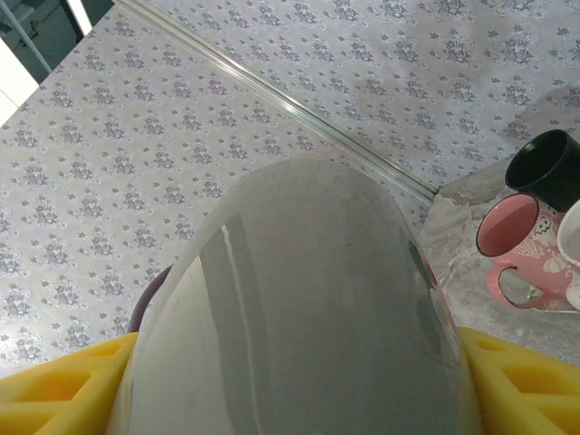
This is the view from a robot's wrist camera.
<question>Which is the more faraway one, the spot at pixel 476,262 or the spot at pixel 466,20?</question>
<answer>spot at pixel 476,262</answer>
<question>Taking depth into account, what's the distance between the spot at pixel 490,364 and the spot at pixel 218,184 (cm)? Number only.</question>
<answer>80.1</answer>
<question>Which is the far one, the spot at pixel 438,279 or the spot at pixel 490,364?</question>
<answer>spot at pixel 438,279</answer>
<question>Give an estimate of the distance between the spot at pixel 476,262 and the spot at pixel 466,20. Report lengths in cm. Number only.</question>
<answer>39.1</answer>
<question>Can you measure the spot at pixel 461,145 to the spot at pixel 438,279 (cm)? Number only.</question>
<answer>29.7</answer>
<question>Would you say the spot at pixel 218,184 lies more than 50cm from where the camera is? True or false?</question>
<answer>true</answer>
<question>Say the depth of the spot at pixel 37,331. Report lengths in cm. Number only.</question>
<answer>68.5</answer>
<question>Compute the depth of the spot at pixel 461,145 in camera coordinates. Report lengths in cm. Number only.</question>
<answer>76.0</answer>
